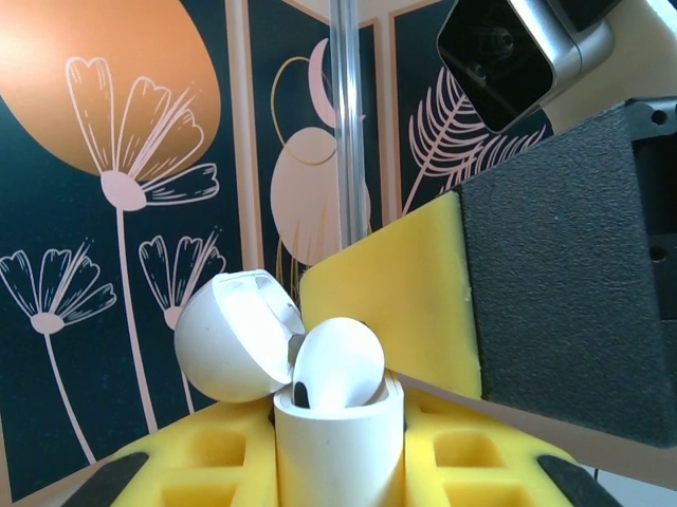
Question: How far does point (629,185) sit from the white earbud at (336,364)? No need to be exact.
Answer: 6cm.

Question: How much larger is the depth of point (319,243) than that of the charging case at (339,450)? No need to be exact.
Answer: 71cm.

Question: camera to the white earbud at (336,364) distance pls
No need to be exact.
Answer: 7cm.

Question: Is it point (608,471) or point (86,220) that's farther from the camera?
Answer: Point (608,471).

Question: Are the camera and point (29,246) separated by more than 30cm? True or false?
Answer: True.

